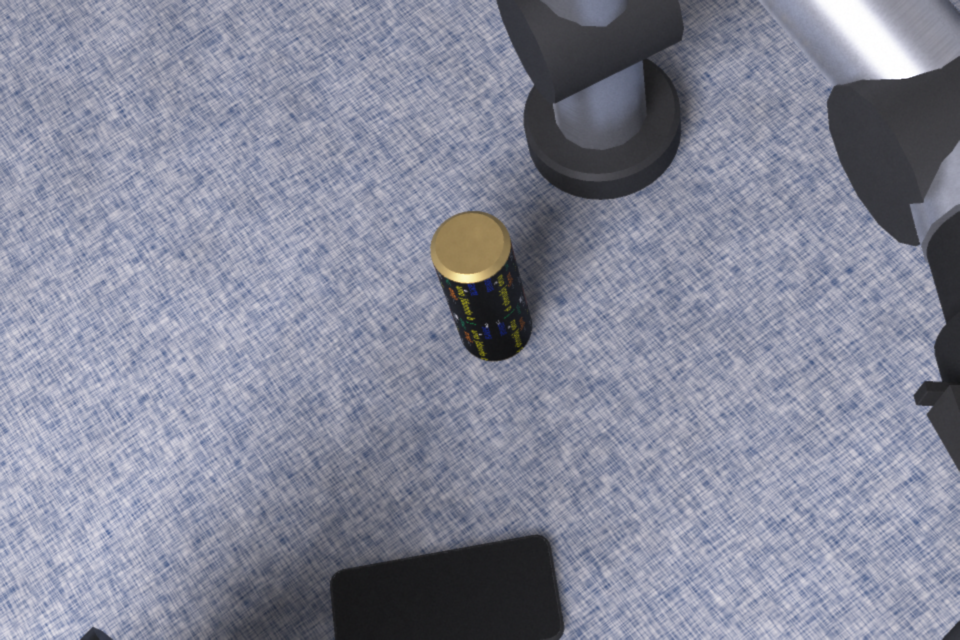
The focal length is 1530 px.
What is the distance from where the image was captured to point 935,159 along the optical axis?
0.717 meters

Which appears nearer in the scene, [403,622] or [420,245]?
[403,622]

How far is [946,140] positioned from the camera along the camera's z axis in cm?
71.8

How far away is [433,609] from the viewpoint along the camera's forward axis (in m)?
1.018

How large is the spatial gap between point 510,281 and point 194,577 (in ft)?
0.996

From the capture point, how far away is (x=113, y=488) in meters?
1.098

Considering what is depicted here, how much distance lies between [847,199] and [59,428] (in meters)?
0.602

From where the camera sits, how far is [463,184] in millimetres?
1166

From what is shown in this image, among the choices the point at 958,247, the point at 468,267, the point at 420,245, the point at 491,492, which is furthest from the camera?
the point at 420,245

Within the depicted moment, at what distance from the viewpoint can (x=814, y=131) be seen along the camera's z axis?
3.747 feet

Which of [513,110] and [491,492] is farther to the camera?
[513,110]

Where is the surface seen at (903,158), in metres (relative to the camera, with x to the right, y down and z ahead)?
(0.200, -0.076, 0.720)

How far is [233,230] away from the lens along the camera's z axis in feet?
3.863

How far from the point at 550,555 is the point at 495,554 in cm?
3.7

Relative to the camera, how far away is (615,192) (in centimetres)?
112.9

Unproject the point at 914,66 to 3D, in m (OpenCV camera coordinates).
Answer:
(0.208, -0.121, 0.730)

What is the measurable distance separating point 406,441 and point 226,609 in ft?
0.556
